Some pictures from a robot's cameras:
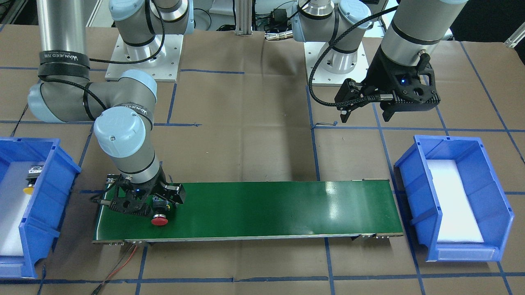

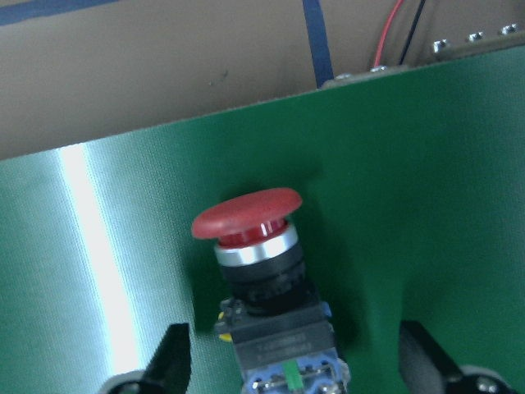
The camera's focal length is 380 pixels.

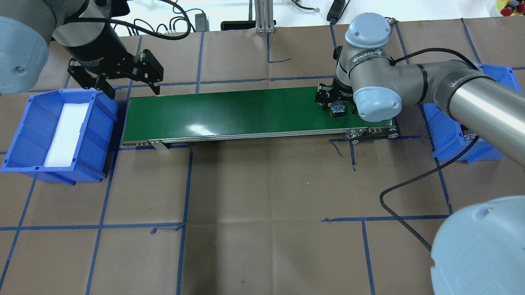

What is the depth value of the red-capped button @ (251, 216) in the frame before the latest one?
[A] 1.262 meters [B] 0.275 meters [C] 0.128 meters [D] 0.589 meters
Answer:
[C] 0.128 meters
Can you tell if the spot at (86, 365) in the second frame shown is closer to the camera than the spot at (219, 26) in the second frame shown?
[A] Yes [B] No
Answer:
[A] Yes
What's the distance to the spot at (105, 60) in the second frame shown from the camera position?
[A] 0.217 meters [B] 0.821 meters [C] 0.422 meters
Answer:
[A] 0.217 meters
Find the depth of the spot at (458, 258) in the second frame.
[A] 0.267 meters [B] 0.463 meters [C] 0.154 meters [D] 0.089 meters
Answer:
[C] 0.154 meters
